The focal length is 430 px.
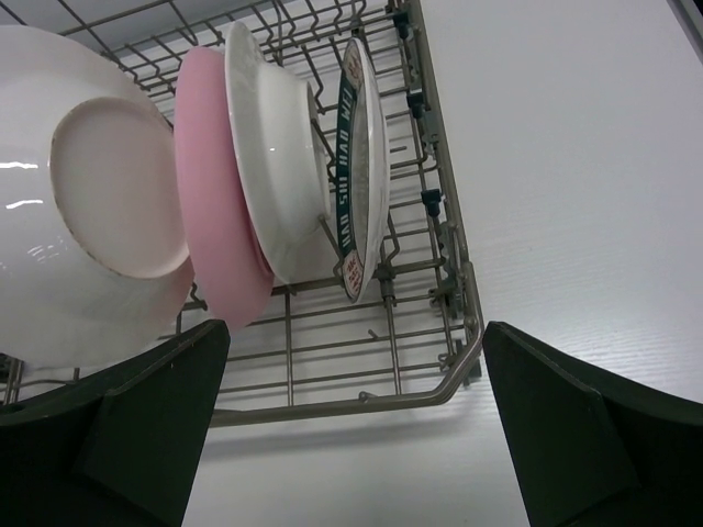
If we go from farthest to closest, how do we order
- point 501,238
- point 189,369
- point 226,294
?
point 501,238, point 226,294, point 189,369

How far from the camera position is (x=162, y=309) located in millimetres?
254

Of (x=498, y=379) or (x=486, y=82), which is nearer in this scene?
(x=498, y=379)

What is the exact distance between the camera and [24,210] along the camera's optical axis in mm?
189

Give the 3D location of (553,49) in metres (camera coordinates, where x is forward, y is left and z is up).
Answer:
(0.440, -0.199, 0.226)

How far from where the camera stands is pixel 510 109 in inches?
16.84

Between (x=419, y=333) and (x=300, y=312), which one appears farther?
(x=300, y=312)

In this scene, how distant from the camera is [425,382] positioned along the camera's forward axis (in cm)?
35.4

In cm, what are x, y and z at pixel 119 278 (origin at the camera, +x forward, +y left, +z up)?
(21.6, 12.1, -0.5)

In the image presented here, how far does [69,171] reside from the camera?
0.200m

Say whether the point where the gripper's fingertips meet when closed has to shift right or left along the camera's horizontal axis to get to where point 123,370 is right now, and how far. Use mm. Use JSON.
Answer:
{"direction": "left", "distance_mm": 51}

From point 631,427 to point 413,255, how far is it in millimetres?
330

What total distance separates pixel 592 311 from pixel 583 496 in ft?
0.970

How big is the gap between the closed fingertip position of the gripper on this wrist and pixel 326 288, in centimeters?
25.6

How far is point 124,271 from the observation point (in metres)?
0.217

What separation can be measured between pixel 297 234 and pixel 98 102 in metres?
0.125

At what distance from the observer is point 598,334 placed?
1.104ft

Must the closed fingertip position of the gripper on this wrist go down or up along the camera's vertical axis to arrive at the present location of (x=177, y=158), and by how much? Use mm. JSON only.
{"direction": "up", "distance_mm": 78}

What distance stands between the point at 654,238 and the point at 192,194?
354 mm

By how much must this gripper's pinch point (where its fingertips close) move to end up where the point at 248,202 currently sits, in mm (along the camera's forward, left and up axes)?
(78, 55, 56)

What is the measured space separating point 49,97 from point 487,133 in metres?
0.355

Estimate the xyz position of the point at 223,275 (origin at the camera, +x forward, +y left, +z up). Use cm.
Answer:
(23.9, 7.5, -0.3)

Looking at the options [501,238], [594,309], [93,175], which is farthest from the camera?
[501,238]

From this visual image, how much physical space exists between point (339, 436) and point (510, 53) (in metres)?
0.417

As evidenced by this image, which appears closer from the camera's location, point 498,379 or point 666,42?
point 498,379

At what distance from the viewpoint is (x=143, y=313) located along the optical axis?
0.243m

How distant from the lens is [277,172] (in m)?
0.245
